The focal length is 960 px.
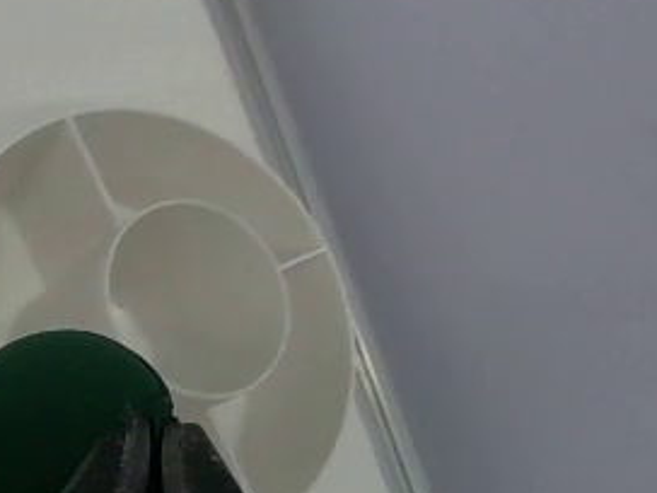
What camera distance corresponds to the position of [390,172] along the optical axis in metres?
0.50

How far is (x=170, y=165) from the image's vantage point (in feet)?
1.13

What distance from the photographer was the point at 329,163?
52.4 centimetres

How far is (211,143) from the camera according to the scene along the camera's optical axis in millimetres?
334

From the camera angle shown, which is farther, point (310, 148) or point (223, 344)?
point (310, 148)

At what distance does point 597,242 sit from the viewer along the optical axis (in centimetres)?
42.7

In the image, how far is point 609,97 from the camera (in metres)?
0.41

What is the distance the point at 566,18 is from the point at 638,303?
0.12 meters

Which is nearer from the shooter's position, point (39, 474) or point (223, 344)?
point (39, 474)

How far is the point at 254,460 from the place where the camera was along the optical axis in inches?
13.00

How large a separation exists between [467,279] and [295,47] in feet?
0.52

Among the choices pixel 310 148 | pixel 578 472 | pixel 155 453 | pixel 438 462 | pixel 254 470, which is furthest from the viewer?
pixel 310 148

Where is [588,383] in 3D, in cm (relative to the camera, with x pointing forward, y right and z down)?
(44.0, 11.2, 6.0)

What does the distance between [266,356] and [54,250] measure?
0.08 meters

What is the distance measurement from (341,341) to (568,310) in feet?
0.47

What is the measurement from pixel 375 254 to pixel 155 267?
0.756ft

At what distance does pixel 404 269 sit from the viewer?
0.50m

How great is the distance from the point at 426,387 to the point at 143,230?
25.6cm

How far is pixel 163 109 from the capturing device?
0.44 m

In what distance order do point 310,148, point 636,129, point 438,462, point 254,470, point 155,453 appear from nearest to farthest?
point 155,453 < point 254,470 < point 636,129 < point 438,462 < point 310,148

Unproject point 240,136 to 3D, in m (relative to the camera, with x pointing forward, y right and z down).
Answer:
(0.464, -0.043, -0.053)

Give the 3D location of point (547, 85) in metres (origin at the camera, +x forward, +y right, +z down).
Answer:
(0.432, 0.091, -0.068)

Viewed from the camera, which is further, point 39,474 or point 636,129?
point 636,129
